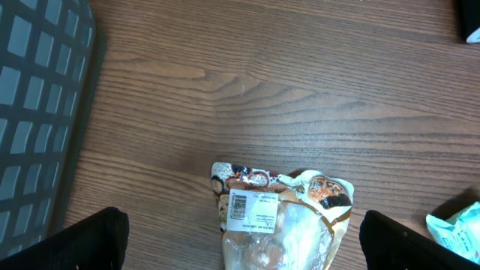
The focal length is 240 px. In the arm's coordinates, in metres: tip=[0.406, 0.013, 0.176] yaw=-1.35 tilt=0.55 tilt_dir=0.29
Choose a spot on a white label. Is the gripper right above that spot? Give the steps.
White label: at (252, 205)
Spot straight below the gripper: (246, 182)
Gap right in the image ≈ 0.006 m
Gap up in the image ≈ -0.022 m
Image right, in the arm's axes = (cos(yaw), sin(yaw)) = (cos(-1.35), sin(-1.35)) = (0.219, -0.976)
Image up, in the arm's axes = (-sin(yaw), cos(yaw)) = (0.976, 0.219)
Move = gap right × image right + gap up × image up = 0.006 × (0.219, -0.976) + (-0.022) × (0.976, 0.219) = (-0.020, -0.011) m
Target = tip + move = (0.406, 0.013) + (-0.020, -0.011) = (0.386, 0.002) m
Length of the move = √((-0.020)² + (-0.011)²) = 0.023 m
Lined up (within 0.02 m)? 0.023 ≥ 0.02, so no
